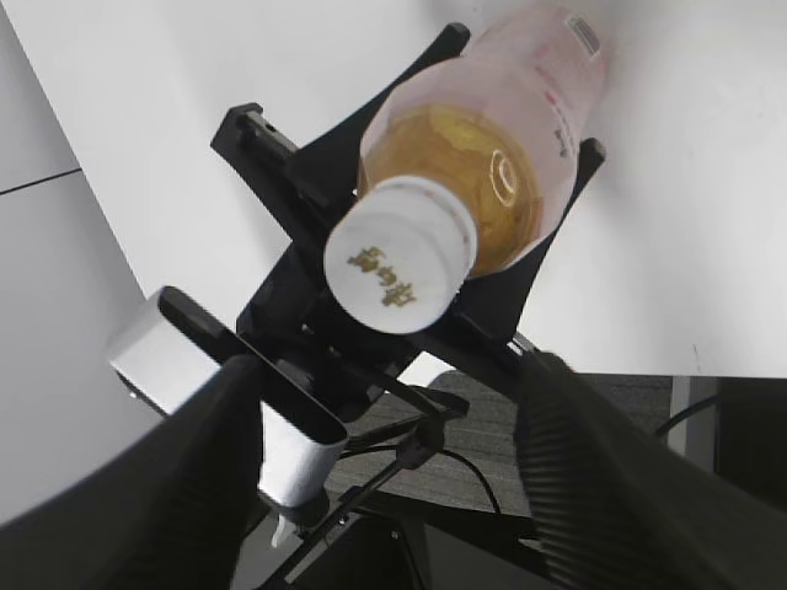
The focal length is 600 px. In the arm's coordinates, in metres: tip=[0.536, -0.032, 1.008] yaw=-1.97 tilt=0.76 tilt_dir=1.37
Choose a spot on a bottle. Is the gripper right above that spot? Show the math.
Bottle: pixel (471, 146)
Where the gripper would land: (738, 123)
Gap right in the picture: about -0.031 m
Gap up in the picture: about 0.027 m, ignoring height (the point only appears below the landing spot because of the viewpoint)
Picture right, in the arm's axes = (cos(yaw), sin(yaw)) = (cos(-1.97), sin(-1.97)) = (-0.389, -0.921)
Picture up, in the arm's axes = (-sin(yaw), cos(yaw)) = (0.921, -0.389)
Move = gap right * picture right + gap up * picture up = -0.031 * (-0.389, -0.921) + 0.027 * (0.921, -0.389) = (0.037, 0.018) m
Goal = tip + move = (0.536, -0.032) + (0.037, 0.018) = (0.573, -0.014) m
Distance to move = sqrt(0.037^2 + 0.018^2) = 0.041 m
Lined up (within 0.02 m)? 0.041 >= 0.02, so no
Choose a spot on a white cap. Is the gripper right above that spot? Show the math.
White cap: pixel (400, 255)
Where the gripper would land: (738, 123)
Gap right in the picture: about -0.019 m
Gap up in the picture: about 0.016 m, ignoring height (the point only appears below the landing spot because of the viewpoint)
Picture right, in the arm's axes = (cos(yaw), sin(yaw)) = (cos(-1.97), sin(-1.97)) = (-0.389, -0.921)
Picture up, in the arm's axes = (-sin(yaw), cos(yaw)) = (0.921, -0.389)
Move = gap right * picture right + gap up * picture up = -0.019 * (-0.389, -0.921) + 0.016 * (0.921, -0.389) = (0.022, 0.011) m
Goal = tip + move = (0.536, -0.032) + (0.022, 0.011) = (0.558, -0.021) m
Distance to move = sqrt(0.022^2 + 0.011^2) = 0.025 m
Lined up (within 0.02 m)? 0.025 >= 0.02, so no
